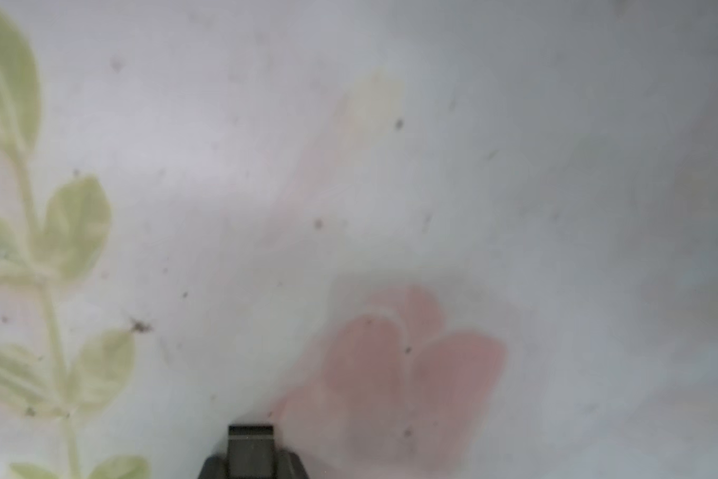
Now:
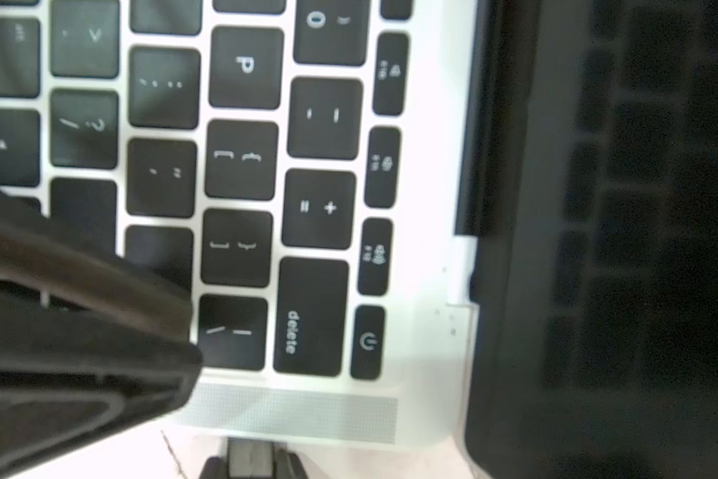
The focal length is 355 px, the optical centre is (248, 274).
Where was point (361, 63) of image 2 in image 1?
out of view
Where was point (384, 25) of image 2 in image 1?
out of view
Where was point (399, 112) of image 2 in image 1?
out of view
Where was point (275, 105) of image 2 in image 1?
out of view
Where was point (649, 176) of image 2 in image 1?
out of view
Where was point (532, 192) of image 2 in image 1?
out of view
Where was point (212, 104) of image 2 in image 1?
out of view
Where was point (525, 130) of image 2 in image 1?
out of view
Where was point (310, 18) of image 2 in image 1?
out of view
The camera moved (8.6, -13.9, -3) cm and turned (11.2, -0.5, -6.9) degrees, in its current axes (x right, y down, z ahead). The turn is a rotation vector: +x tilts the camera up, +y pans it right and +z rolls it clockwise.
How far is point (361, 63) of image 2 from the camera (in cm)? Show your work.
In image 1: out of view, so can't triangulate
Depth by eye ≈ 7.6 cm
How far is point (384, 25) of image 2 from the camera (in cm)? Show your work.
In image 1: out of view, so can't triangulate
Depth by eye ≈ 7.5 cm
